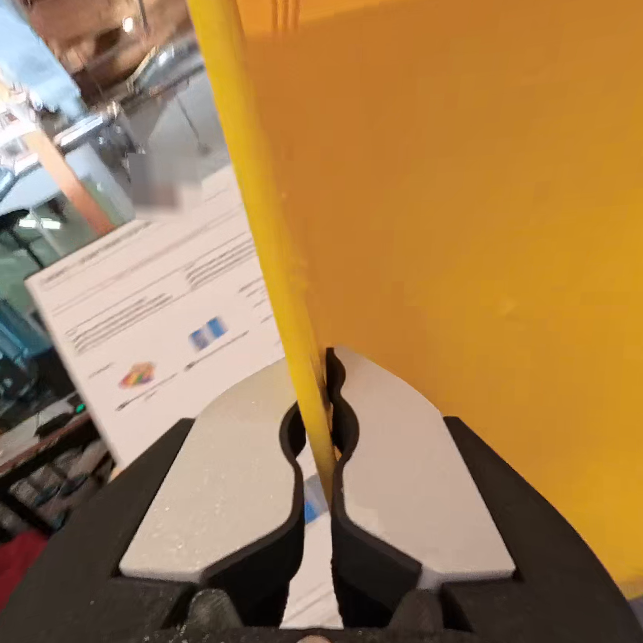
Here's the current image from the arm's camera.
| the surface at (84, 412) range from camera | 203.2 centimeters |
| which farther the surface at (441, 21) or the surface at (117, 183) | the surface at (117, 183) |
| deeper of the surface at (256, 172) and the surface at (524, 149) | the surface at (524, 149) |
